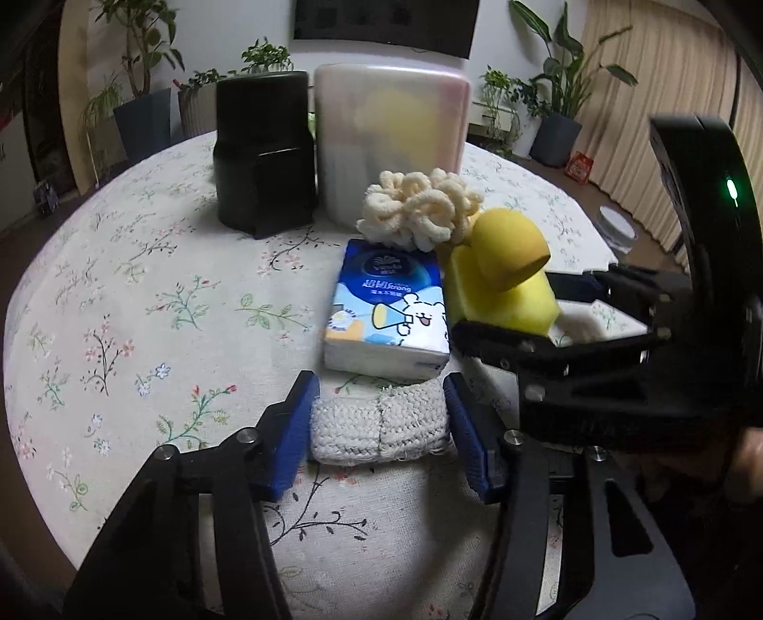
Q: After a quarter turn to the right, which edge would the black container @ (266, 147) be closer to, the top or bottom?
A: Top
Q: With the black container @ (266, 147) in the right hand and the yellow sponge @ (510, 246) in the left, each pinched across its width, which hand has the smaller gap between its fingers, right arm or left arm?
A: Left arm
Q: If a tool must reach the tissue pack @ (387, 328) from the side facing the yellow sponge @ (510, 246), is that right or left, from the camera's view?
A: Right
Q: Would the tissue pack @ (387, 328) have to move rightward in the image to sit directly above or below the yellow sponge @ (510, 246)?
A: Yes
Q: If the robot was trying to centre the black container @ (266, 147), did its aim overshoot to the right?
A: Yes
